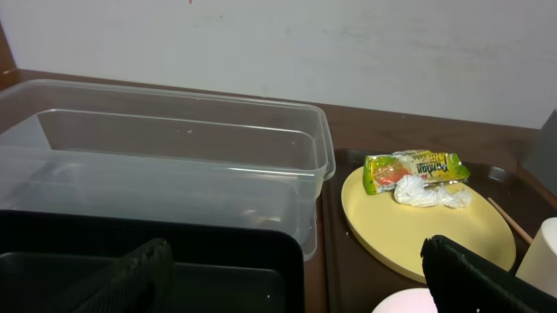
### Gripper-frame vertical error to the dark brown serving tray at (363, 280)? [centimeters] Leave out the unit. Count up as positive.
-15.8

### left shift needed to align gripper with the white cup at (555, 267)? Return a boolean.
False

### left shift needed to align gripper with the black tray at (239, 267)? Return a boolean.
True

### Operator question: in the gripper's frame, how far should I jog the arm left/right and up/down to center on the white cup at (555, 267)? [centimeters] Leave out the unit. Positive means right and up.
[18.8, -10.2]

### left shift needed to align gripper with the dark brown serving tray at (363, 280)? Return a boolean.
False

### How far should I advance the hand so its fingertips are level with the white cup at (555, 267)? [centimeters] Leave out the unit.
8.5

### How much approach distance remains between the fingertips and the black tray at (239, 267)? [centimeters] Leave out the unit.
12.5

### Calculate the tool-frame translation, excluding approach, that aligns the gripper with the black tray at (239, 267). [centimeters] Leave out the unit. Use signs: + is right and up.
[-5.1, -14.5]

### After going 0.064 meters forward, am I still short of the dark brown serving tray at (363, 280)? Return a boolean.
True

